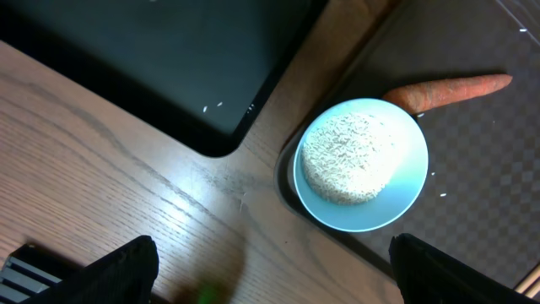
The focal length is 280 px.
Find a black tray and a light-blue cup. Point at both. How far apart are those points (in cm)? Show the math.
Black tray: at (441, 39), depth ≈ 26.5 cm
Light-blue cup: at (360, 218), depth ≈ 26.3 cm
Offset in the image plane ≈ 19.1 cm
Depth offset = 26.5 - 26.3 = 0.2 cm
Straight-line distance = √(offset in the image plane² + depth offset²) = √(19.1² + 0.2²) = 19.1 cm
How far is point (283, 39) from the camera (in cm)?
25.7
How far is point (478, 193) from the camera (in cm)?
30.1
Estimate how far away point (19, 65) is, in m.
0.250
